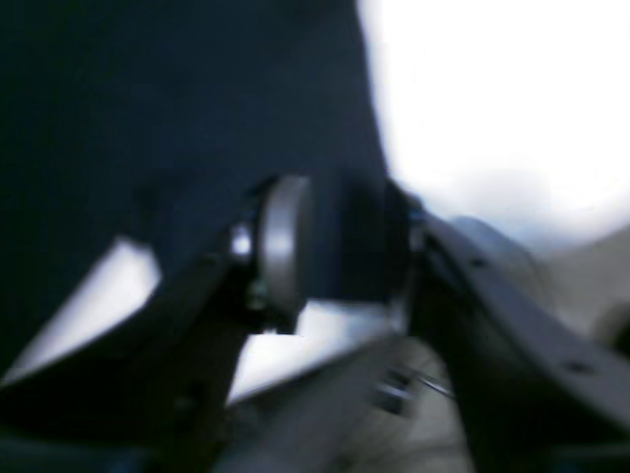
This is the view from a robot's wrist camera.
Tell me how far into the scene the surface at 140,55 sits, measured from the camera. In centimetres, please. About 22.8 cm.
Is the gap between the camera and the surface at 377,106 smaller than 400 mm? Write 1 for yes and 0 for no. 1
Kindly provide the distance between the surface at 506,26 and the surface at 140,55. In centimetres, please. About 20.5 cm.
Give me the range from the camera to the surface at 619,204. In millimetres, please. About 127 mm.
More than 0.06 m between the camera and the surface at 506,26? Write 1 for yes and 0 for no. 1
